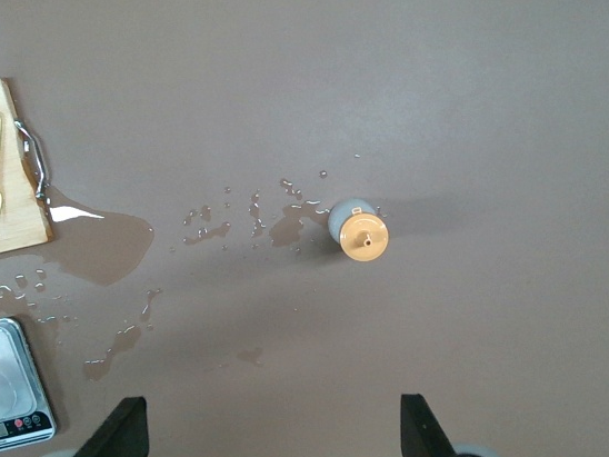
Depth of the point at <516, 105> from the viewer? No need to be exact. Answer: 61 centimetres
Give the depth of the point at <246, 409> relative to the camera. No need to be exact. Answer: 67 centimetres
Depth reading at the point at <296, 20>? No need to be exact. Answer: 60 centimetres
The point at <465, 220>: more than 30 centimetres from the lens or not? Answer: Yes
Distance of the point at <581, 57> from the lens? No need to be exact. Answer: 60 centimetres
